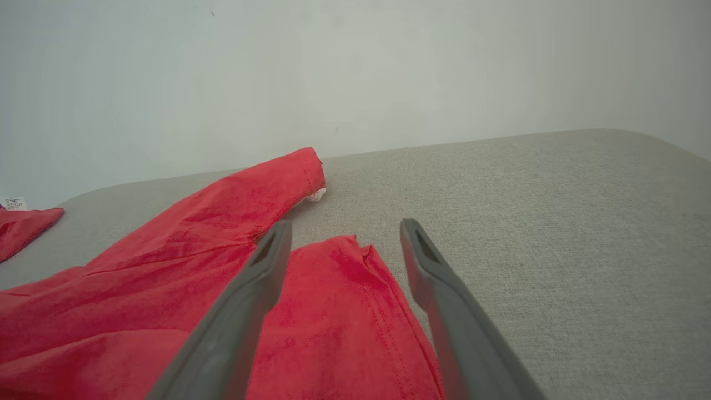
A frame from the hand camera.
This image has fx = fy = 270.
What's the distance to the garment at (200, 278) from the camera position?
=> around 212 mm
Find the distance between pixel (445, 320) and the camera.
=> around 72 mm
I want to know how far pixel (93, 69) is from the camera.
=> around 567 mm
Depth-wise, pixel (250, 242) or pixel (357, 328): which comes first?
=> pixel (357, 328)
